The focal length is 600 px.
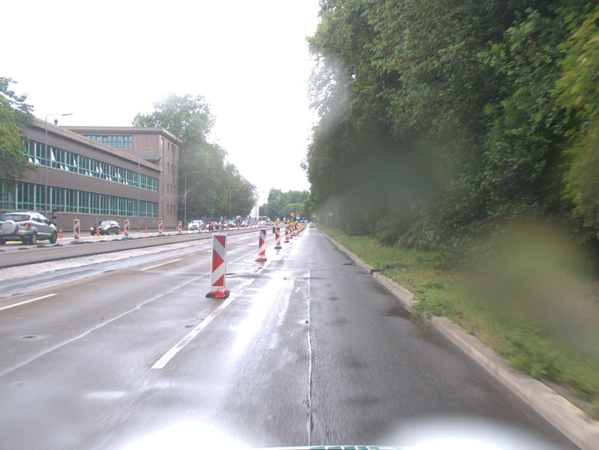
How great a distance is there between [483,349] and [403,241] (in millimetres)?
21316

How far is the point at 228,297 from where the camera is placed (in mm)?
12524

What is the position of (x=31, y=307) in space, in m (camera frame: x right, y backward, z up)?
(-4.58, -10.56, -1.35)

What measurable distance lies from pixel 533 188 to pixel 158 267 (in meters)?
11.5

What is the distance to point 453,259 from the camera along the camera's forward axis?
15.8 meters

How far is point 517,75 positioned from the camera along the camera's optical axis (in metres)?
13.1

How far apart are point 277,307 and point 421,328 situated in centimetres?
286

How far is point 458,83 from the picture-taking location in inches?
571

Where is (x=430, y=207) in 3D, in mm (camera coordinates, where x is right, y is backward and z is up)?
(3794, -17303, 466)

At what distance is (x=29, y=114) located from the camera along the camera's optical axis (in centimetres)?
5054

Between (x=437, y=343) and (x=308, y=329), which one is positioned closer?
(x=437, y=343)

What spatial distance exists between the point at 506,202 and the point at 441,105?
3.73 m

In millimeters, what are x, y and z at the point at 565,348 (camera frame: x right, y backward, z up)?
(2820, -6309, -1248)

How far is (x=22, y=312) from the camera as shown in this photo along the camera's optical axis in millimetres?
10116

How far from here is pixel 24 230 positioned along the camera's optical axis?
3050 cm

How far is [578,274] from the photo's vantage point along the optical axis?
13.3m

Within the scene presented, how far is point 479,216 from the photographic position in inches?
663

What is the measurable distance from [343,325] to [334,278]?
7.81 m

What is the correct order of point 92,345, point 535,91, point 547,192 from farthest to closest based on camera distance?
1. point 547,192
2. point 535,91
3. point 92,345

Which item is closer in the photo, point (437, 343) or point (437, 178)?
point (437, 343)

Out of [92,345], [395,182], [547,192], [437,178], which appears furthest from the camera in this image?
[395,182]

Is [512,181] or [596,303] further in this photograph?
[512,181]

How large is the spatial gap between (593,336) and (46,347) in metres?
6.60
